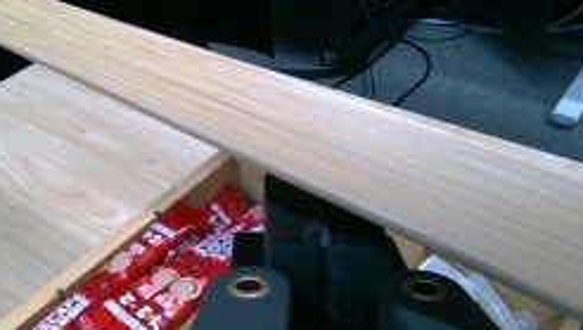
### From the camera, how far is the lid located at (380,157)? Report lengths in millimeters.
73 mm

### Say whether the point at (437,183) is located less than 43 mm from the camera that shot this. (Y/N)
N

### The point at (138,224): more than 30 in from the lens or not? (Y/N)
N

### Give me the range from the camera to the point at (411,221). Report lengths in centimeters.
7.0 cm

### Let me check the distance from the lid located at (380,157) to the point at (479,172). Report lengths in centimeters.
1.3 cm

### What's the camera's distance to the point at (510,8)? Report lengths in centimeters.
163.9 cm

